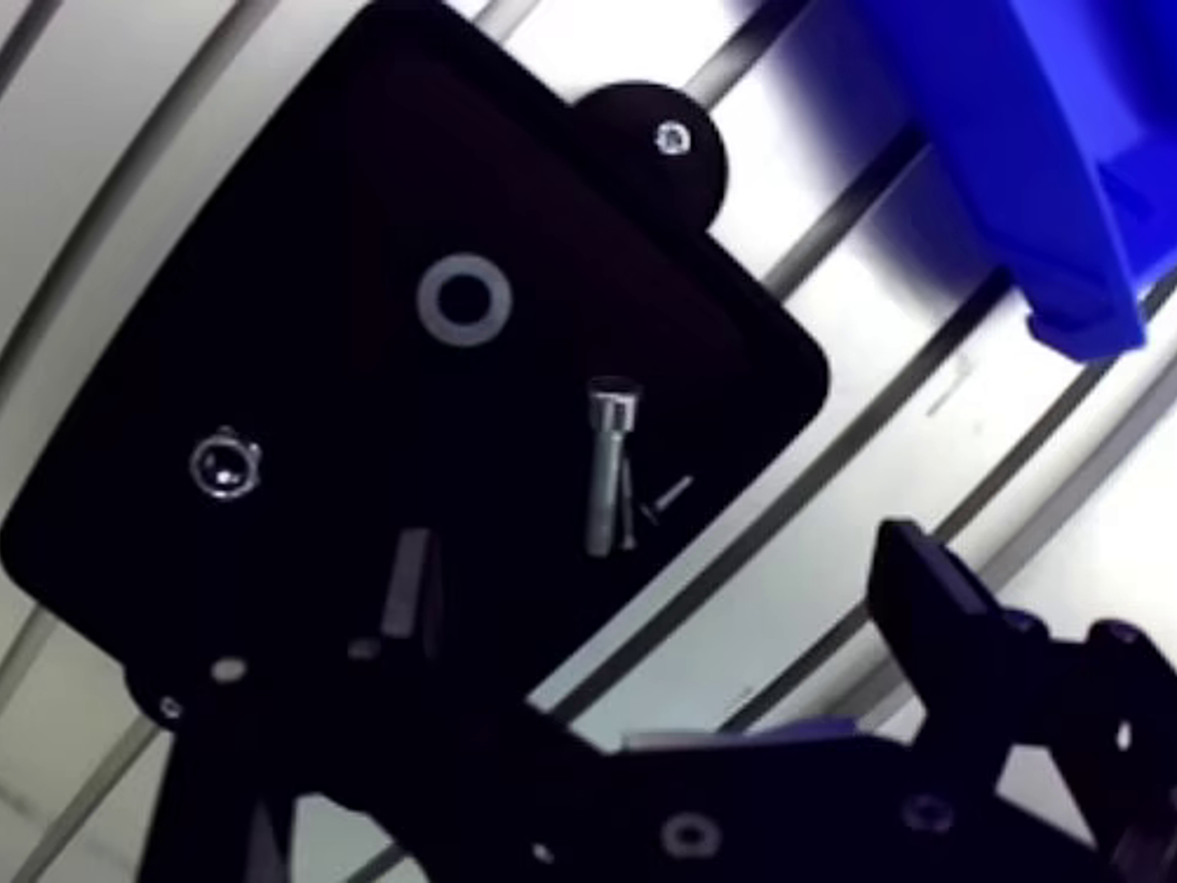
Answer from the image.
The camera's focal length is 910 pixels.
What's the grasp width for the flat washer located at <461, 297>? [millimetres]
Just about 24 mm.
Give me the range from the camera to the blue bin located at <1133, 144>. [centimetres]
Estimated at 20.9 cm.
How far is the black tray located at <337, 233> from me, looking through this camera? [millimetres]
Roughly 215 mm.
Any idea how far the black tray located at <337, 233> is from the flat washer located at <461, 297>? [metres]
Looks like 0.035 m.
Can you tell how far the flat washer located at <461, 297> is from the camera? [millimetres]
It's about 222 mm away.
